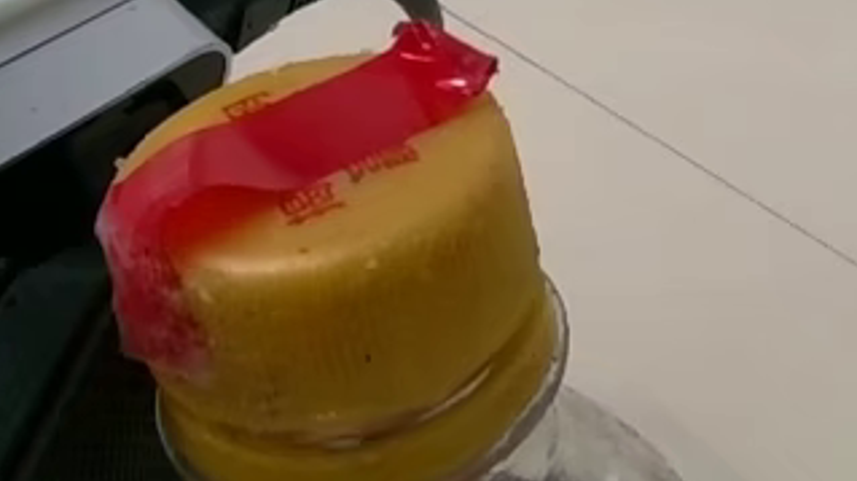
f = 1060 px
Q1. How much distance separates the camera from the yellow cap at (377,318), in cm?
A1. The distance from the camera to the yellow cap at (377,318) is 6.5 cm.

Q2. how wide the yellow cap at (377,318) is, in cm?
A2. To fit around the yellow cap at (377,318), the fingers should spread 2.8 cm.

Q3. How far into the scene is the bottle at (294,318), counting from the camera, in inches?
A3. The bottle at (294,318) sits 2.5 in from the camera.

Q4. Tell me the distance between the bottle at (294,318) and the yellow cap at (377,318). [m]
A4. Between the bottle at (294,318) and the yellow cap at (377,318), the distance is 0.005 m.

